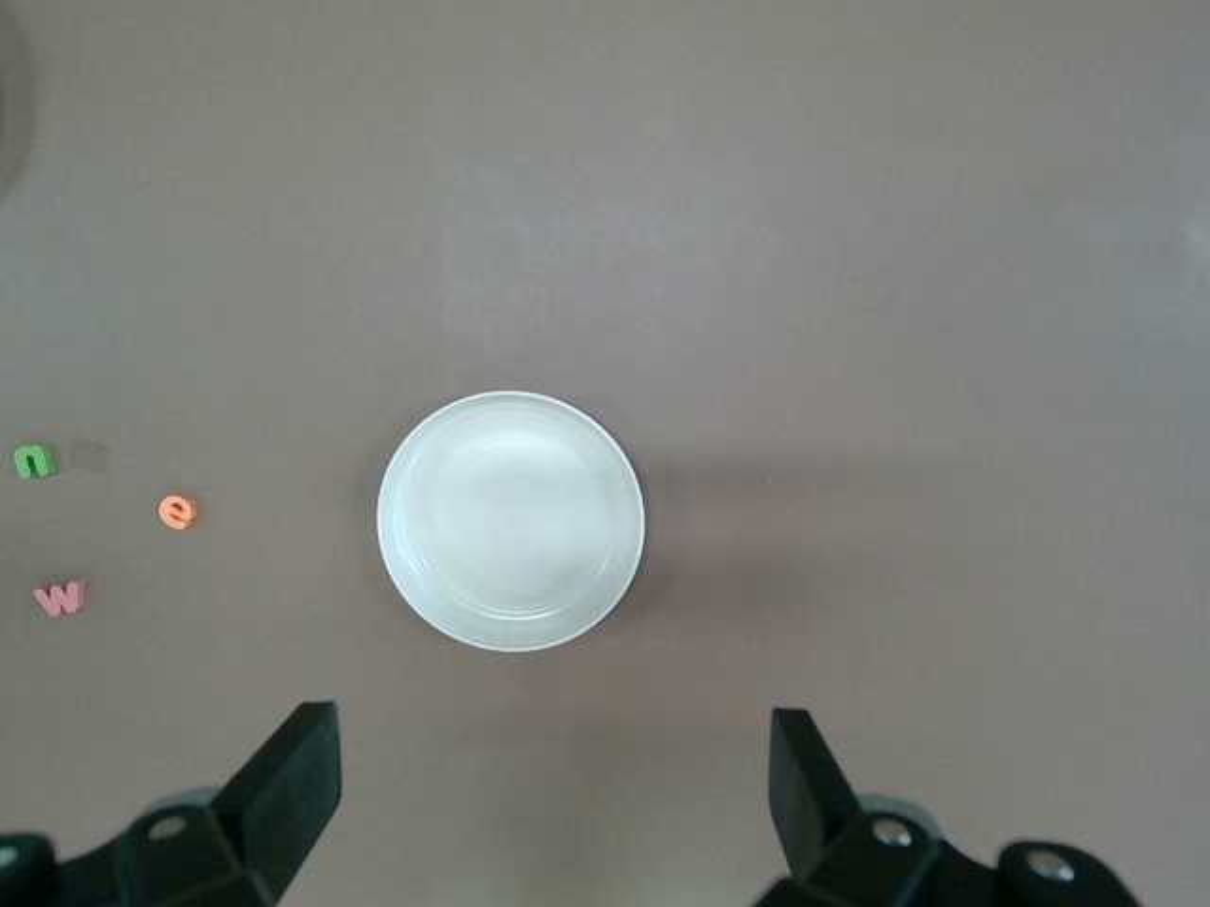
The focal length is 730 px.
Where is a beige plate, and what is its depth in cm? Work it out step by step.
Pixel: (511, 522)
Opposite edges: (377, 521), (645, 521)
Apparent size = 645 - 377 = 268 px
Real size ~ 20.0 cm
Depth = focal length * real size / apparent size = 730 * 20.0 / 268 = 54.5 cm
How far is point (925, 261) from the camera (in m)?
0.529
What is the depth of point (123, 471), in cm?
56.7
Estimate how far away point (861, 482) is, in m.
0.554
